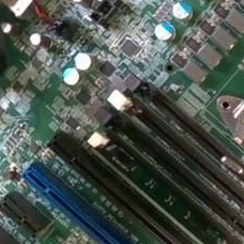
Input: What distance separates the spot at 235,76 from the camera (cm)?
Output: 19.8 cm
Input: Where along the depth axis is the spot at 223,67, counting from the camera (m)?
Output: 0.199 m
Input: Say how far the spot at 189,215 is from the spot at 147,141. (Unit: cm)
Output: 4.2 cm
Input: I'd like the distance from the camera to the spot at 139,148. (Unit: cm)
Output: 21.2 cm
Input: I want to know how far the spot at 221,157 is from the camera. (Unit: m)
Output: 0.200 m
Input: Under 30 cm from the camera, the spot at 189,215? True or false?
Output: true
